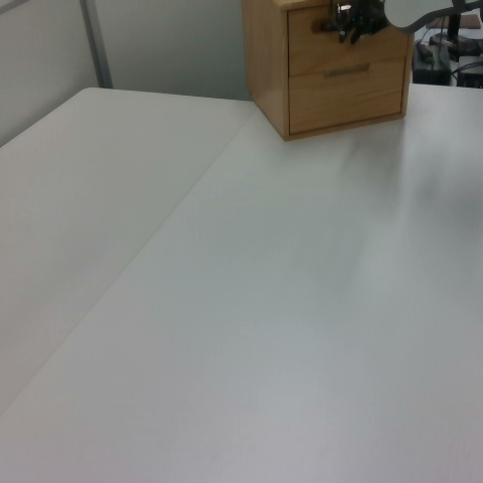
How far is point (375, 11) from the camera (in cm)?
128.5
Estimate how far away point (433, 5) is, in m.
1.070
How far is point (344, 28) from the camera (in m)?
1.383
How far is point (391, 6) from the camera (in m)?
1.116
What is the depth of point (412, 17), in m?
1.104
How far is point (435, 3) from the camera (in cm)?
106.5
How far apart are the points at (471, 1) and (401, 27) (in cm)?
14.0
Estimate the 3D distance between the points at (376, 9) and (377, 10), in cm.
0.4
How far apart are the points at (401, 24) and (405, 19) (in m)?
0.014
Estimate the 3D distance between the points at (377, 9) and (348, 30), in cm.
11.3
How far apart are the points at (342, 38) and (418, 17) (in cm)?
33.2
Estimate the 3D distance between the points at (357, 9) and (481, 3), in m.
0.349
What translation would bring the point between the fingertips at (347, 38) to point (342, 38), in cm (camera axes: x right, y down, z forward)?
-1.5, 0.6, -1.9
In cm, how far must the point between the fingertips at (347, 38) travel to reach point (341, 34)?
3.3
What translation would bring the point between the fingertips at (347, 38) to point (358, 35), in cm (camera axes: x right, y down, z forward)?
2.1, 0.3, -2.9
